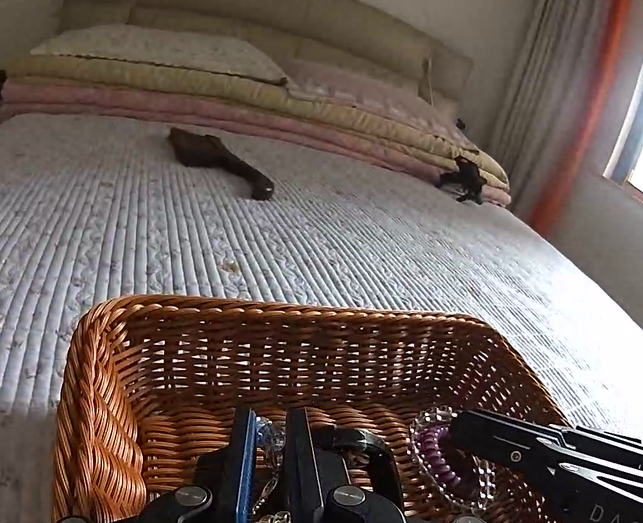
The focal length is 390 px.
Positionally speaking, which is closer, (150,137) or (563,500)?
(563,500)

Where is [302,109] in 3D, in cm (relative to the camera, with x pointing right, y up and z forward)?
(-4.4, 42.6, 103.2)

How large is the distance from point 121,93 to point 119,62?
0.294 feet

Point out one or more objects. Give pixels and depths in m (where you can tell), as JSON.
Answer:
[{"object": "wicker basket", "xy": [282, 316], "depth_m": 0.211}, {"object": "bed", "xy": [31, 240], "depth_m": 0.291}, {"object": "clear bead bracelet", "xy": [273, 442]}]

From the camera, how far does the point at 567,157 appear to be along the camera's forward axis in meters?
1.716

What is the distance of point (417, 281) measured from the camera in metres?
0.480

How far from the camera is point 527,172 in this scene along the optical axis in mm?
1924

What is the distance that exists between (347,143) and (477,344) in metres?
0.927

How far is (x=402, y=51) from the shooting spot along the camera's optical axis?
162.2 centimetres

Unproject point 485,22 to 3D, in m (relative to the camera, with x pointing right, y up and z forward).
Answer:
(0.965, 1.387, 1.774)

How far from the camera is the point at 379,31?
154.1 centimetres

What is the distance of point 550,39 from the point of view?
5.573 ft

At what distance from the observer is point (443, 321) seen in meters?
0.268

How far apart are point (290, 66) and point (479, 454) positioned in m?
1.194

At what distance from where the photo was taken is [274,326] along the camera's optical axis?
21.1 centimetres

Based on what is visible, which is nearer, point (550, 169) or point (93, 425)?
point (93, 425)

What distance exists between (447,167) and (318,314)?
1207 mm

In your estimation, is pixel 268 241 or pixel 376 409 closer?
pixel 376 409
